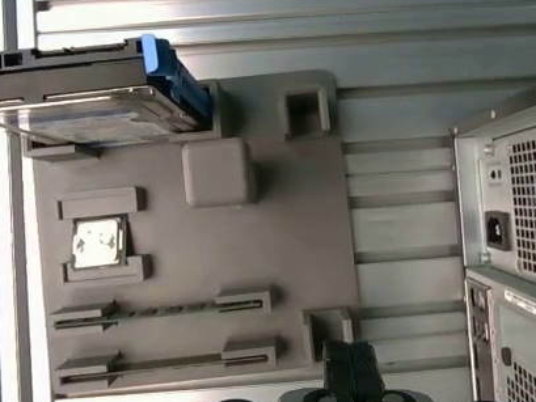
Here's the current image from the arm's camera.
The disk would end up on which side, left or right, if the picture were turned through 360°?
left
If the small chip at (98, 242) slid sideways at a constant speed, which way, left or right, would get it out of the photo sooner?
left
